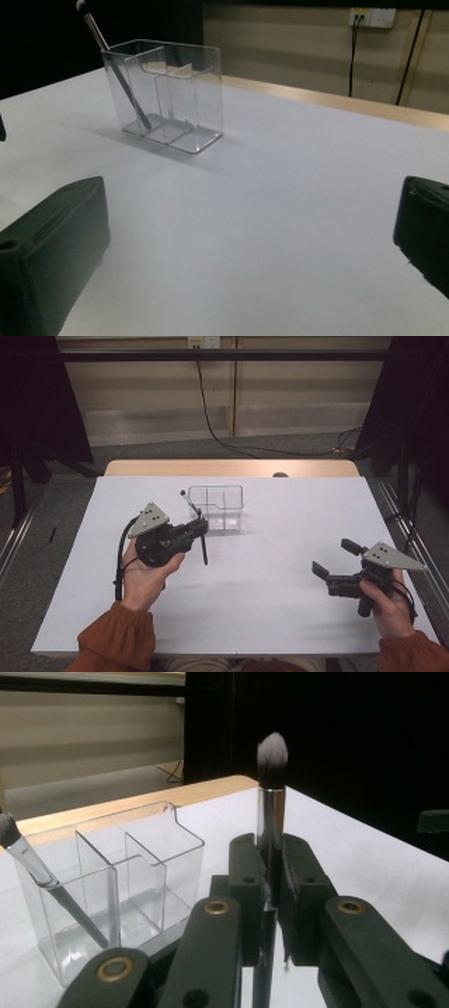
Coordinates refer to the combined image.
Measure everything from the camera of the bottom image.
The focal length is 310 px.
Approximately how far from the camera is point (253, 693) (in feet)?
4.34

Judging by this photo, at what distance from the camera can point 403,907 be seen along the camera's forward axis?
1.178ft

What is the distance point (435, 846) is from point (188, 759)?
106.8cm

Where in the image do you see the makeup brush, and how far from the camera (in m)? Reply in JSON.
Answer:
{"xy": [271, 798], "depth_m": 0.086}

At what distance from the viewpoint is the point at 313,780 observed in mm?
1207

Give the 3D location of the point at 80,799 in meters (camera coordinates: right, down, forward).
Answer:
(-0.781, -0.218, 1.688)

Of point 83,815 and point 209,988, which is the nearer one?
point 209,988

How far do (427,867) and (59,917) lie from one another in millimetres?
482

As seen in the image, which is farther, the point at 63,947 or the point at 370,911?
the point at 63,947

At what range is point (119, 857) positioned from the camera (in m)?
0.27

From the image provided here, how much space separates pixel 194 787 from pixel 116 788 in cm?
136.9

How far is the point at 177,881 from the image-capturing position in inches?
10.20

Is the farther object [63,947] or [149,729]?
[149,729]

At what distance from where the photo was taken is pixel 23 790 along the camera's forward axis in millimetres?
1491

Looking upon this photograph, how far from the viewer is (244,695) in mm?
1364

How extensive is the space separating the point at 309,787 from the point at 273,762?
1212mm

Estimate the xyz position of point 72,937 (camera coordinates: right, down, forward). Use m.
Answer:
(-0.101, 0.065, 0.206)

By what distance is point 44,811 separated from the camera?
1.57 m
